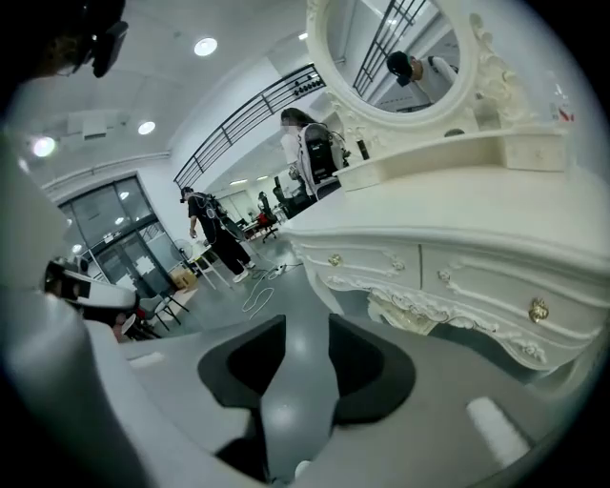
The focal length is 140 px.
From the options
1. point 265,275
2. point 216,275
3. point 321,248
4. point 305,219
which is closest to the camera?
point 321,248

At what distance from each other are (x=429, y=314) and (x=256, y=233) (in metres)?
4.670

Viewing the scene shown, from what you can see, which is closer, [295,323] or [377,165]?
[377,165]

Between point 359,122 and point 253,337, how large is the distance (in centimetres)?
67.8

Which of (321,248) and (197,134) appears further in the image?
(197,134)

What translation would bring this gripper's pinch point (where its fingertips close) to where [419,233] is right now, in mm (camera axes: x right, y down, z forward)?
(170, -67, 62)

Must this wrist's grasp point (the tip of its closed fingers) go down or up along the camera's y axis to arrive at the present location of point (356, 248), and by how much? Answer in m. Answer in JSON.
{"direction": "up", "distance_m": 0.041}

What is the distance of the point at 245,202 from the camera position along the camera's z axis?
16.774ft

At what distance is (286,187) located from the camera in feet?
6.900

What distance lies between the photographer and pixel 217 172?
3865 mm

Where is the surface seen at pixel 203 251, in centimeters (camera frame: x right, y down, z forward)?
(-163.0, 13.1, 208.1)

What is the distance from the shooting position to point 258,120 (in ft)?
10.108

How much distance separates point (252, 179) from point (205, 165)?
1.709m

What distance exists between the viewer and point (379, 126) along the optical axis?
395 millimetres

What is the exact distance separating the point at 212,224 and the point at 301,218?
2.082m

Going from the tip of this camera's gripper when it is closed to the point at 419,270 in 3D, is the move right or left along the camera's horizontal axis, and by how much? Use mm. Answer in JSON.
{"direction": "right", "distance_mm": 219}

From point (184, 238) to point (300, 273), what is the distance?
192.62 inches

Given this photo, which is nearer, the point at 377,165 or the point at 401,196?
the point at 401,196

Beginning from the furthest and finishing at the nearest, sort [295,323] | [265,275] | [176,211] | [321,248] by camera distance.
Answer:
1. [176,211]
2. [265,275]
3. [295,323]
4. [321,248]

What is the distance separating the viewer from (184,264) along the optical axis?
4056mm

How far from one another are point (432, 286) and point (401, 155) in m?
0.366

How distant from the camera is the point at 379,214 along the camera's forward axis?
26.1 cm

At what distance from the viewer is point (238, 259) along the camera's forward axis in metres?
2.393

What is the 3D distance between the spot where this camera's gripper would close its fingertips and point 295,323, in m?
1.152

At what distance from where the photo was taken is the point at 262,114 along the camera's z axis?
2.999 m

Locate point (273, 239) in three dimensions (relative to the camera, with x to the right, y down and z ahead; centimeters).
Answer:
(-73.5, -8.5, 347.2)

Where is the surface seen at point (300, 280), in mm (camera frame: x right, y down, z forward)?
(-26, 418, 1567)
